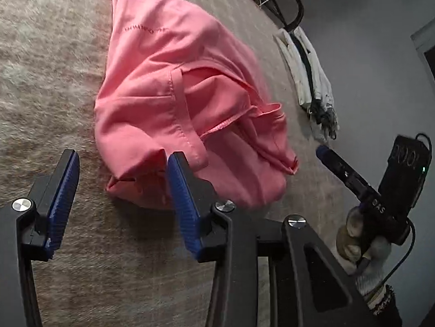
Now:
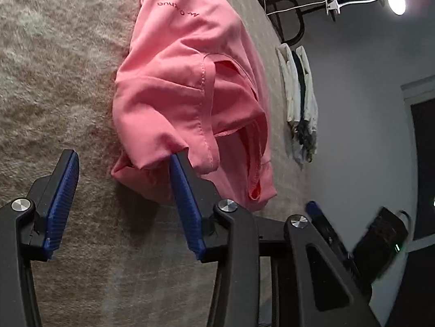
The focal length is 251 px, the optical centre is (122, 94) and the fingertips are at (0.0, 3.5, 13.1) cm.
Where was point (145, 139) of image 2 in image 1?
[121, 152]
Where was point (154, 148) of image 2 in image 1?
[129, 158]
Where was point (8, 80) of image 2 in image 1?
[3, 125]
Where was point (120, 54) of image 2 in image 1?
[99, 83]
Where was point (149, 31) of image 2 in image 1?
[119, 57]
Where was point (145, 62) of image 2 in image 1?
[118, 85]
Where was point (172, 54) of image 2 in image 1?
[142, 72]
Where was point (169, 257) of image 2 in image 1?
[184, 259]
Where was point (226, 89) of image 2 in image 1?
[199, 90]
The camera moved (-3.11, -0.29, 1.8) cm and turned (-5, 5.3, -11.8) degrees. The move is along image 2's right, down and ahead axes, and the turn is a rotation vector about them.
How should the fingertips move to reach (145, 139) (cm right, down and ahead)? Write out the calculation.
In image 1: (121, 152)
Lens distortion: small
Without the rotation = (121, 152) rotated by (5, -5.3, 11.8) degrees = (89, 126)
Parallax in x = 89 - 145 = -56 px
Pixels from centre = 89 - 122 = -33 px
Depth = (focal length · move right - pixels from centre · move ahead) / parallax = (251 · (-3.11) - (-33) · 1.8) / (-56) = (-780.61 - (-59.4)) / (-56) = -721.21 / (-56) = 12.9 cm
Right of the camera = (x - centre x) · depth / focal length = (145 - 122) · 12.9 / 251 = 1.2 cm
Down from the camera = (y - centre y) · depth / focal length = (139 - 94) · 12.9 / 251 = 2.3 cm
Offset = (right, down, depth) - fingertips = (1.2, 2.3, 12.9) - (0.0, 3.5, 13.1) = (1.2, -1.2, -0.2) cm
Is that point where the fingertips would close? maybe
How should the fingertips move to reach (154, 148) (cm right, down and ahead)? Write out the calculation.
In image 1: (129, 158)
Lens distortion: small
Without the rotation = (129, 158) rotated by (5, -5.3, 11.8) degrees = (95, 133)
Parallax in x = 95 - 154 = -59 px
Pixels from centre = 95 - 122 = -27 px
Depth = (focal length · move right - pixels from centre · move ahead) / parallax = (251 · (-3.11) - (-27) · 1.8) / (-59) = (-780.61 - (-48.6)) / (-59) = -732.01 / (-59) = 12.4 cm
Right of the camera = (x - centre x) · depth / focal length = (154 - 122) · 12.4 / 251 = 1.6 cm
Down from the camera = (y - centre y) · depth / focal length = (148 - 94) · 12.4 / 251 = 2.7 cm
Offset = (right, down, depth) - fingertips = (1.6, 2.7, 12.4) - (0.0, 3.5, 13.1) = (1.6, -0.8, -0.7) cm
Is that point where the fingertips would close? yes
